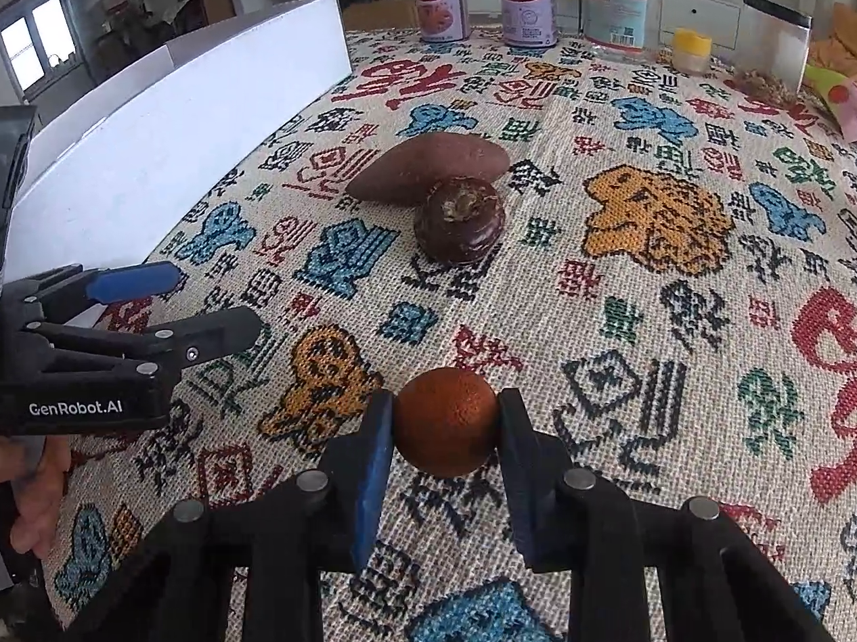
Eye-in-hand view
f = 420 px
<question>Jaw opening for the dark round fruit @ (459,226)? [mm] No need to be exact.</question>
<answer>approx. 42 mm</answer>
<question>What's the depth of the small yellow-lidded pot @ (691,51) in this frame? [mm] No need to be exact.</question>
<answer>approx. 338 mm</answer>
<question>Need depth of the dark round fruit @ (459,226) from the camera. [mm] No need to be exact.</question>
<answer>approx. 184 mm</answer>
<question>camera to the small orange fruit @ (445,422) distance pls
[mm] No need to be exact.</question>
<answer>approx. 108 mm</answer>
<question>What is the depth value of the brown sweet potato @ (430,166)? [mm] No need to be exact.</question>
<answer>approx. 203 mm</answer>
